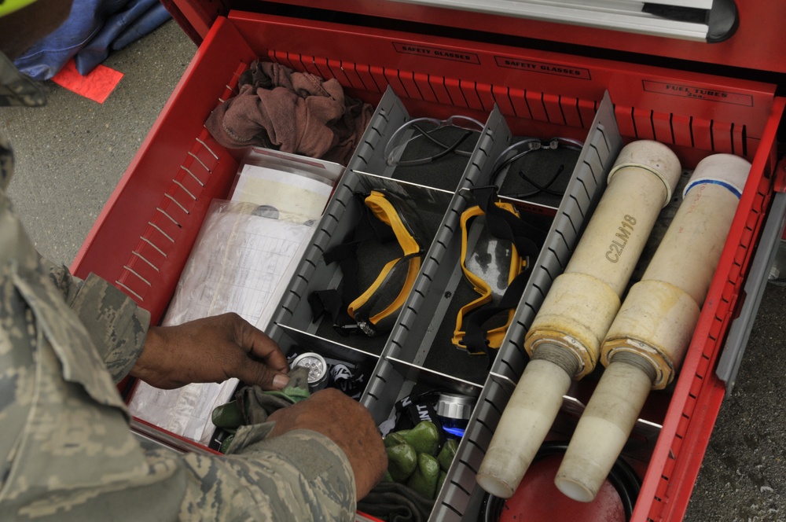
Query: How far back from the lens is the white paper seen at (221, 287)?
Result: 1.36 m
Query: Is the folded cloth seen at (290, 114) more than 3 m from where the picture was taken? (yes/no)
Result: no
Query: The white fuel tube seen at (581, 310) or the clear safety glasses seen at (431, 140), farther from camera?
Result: the clear safety glasses
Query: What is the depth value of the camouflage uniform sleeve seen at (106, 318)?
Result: 1.06 m
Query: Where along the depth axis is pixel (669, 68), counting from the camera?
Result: 1.13 m
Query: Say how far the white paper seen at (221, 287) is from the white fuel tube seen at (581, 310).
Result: 0.49 m
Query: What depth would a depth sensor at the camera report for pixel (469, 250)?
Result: 1.26 m
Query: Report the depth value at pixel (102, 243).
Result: 1.27 m
